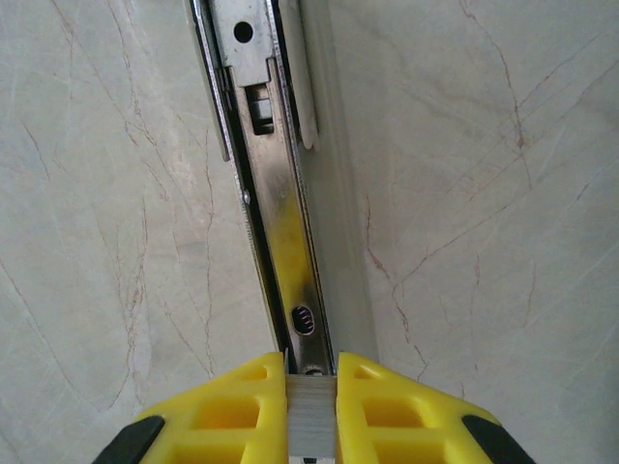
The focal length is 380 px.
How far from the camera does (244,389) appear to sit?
2.86 inches

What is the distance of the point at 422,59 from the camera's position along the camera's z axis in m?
0.10

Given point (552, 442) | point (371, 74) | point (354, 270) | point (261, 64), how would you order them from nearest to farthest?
point (261, 64) → point (371, 74) → point (354, 270) → point (552, 442)

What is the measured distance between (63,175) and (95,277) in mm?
40

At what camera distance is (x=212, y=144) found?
116mm

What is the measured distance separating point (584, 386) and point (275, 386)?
4.85 inches

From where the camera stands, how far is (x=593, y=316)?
0.400 ft

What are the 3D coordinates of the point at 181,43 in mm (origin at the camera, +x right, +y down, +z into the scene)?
(-34, -53, 105)

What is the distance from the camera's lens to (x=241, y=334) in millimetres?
145

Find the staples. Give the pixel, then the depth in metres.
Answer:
(311, 425), 0.088 metres

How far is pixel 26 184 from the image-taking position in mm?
131

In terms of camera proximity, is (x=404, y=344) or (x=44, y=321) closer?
(x=404, y=344)

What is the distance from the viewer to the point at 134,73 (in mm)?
110

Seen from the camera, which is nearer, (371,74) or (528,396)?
(371,74)

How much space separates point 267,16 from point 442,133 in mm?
57

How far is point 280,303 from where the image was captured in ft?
0.34

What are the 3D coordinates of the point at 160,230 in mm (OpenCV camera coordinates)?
(-50, -1, 131)

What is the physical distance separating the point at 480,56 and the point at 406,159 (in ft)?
0.10
